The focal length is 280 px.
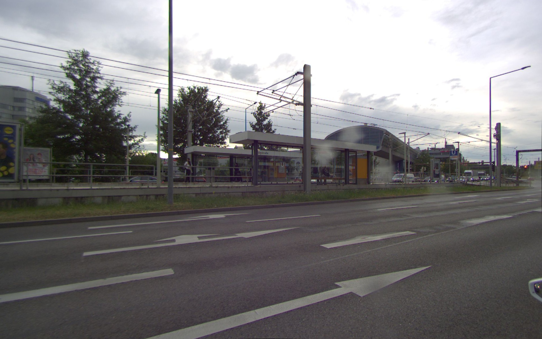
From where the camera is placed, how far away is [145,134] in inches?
1226

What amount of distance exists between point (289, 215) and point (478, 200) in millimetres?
12014

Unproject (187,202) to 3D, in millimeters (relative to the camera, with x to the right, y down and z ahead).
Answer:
(-3217, 1127, 10409)

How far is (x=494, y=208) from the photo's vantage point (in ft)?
38.3

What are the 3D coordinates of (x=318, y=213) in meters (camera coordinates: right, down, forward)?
(1.62, 1.42, 9.83)

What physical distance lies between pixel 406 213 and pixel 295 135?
25.0 ft

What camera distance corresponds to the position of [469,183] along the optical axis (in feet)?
97.9

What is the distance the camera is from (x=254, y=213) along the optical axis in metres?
9.45

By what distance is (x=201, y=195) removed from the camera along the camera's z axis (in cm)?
1246

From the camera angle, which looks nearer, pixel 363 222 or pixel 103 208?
pixel 363 222

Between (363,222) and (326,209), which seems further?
(326,209)

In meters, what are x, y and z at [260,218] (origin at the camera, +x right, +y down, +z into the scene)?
(-0.39, 1.40, 8.54)

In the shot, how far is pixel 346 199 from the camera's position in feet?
47.8

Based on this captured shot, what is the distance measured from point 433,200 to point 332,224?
29.7 feet

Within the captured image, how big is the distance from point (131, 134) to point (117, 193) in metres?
23.9

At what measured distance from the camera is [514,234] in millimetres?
6763

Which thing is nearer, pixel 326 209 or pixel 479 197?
pixel 326 209

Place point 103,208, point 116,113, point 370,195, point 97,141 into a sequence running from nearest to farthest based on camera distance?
point 103,208 < point 370,195 < point 116,113 < point 97,141

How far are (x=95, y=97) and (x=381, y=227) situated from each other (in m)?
33.8

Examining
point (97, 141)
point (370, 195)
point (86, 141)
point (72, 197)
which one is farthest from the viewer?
point (97, 141)

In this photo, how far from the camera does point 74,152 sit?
3102 cm

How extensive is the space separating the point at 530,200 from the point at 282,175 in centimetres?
1830

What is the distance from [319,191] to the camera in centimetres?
1459
